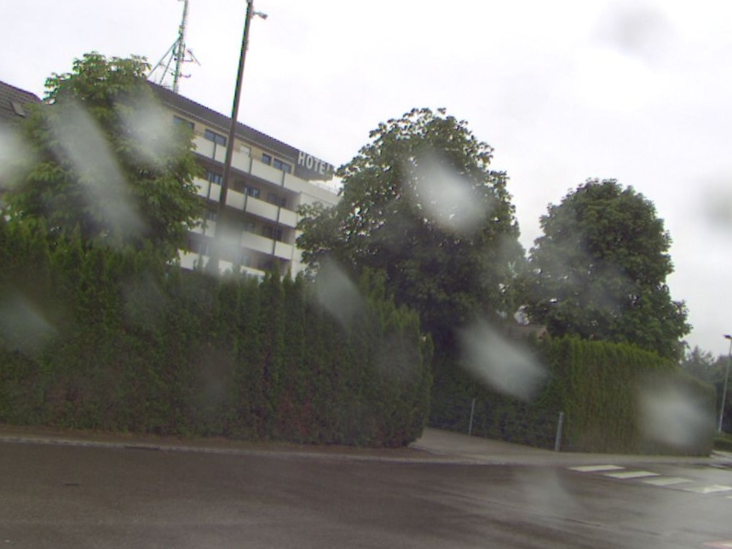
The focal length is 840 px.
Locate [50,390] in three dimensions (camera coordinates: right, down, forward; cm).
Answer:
(-482, 171, 1275)

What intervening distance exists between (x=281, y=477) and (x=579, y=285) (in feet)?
83.1

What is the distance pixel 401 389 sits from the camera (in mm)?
16639

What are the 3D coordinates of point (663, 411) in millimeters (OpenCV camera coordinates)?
(9993, 4415, 27869)

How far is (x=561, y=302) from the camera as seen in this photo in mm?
36841

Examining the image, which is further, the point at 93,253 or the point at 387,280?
the point at 387,280

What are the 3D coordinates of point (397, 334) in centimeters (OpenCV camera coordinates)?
(63, 116, 1667)

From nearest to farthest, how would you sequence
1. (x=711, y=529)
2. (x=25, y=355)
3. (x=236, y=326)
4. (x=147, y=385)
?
(x=711, y=529), (x=25, y=355), (x=147, y=385), (x=236, y=326)

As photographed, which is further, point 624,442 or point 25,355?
point 624,442

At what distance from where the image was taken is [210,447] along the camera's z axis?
13339mm

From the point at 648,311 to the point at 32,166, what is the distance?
27.2 metres

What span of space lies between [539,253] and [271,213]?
38281 mm

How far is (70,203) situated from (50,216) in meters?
0.46

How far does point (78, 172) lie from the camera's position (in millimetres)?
15137

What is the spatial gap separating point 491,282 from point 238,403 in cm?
971

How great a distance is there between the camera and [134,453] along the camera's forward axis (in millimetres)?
13456

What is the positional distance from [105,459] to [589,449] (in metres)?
14.1

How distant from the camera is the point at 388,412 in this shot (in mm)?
16454

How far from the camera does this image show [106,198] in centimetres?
1568

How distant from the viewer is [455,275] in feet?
75.8

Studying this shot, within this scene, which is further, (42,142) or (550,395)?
(550,395)

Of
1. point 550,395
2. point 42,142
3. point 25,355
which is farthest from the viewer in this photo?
point 550,395

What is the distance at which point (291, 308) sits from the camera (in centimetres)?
1536
